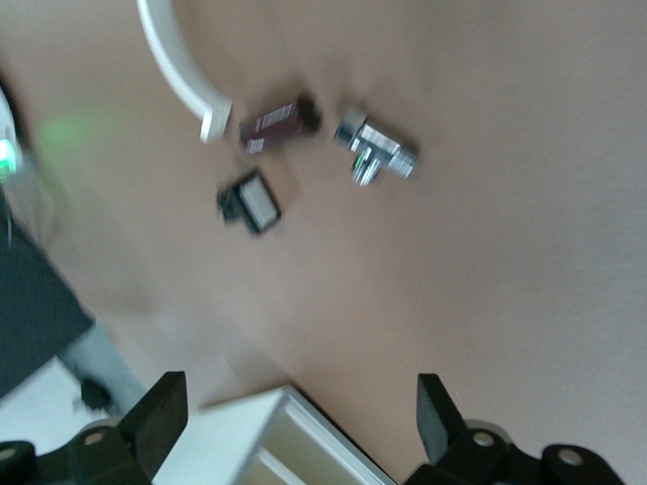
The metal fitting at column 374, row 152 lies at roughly 0.26 m from the camera.
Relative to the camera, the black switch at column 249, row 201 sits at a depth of 0.33 m.
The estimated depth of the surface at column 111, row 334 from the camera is 0.73 m.
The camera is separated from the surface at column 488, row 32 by 0.21 m.
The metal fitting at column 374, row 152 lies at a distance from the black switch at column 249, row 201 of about 0.12 m.
